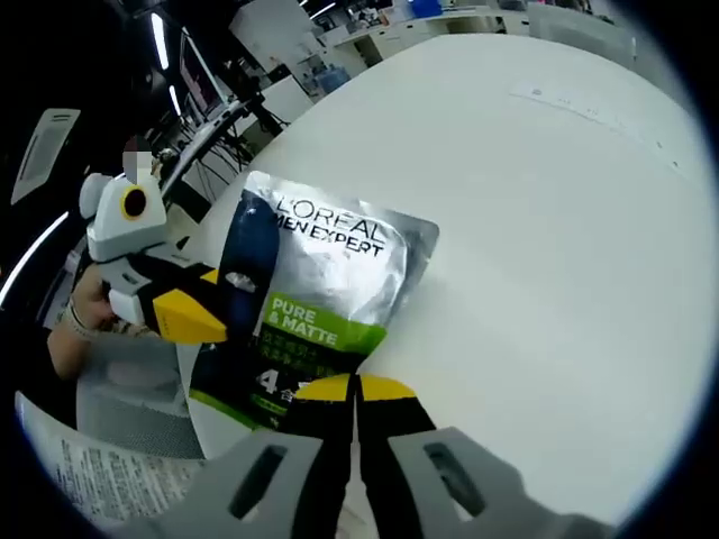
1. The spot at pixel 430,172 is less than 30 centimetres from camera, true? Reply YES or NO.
YES
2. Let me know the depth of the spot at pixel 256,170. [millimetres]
402 millimetres.
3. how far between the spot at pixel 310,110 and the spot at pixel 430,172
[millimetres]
Approximately 424 millimetres.
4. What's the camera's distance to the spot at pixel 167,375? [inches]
The spot at pixel 167,375 sits about 10 inches away.
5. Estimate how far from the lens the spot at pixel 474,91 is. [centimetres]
That's 22 centimetres.
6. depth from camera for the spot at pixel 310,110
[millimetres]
About 453 millimetres from the camera.
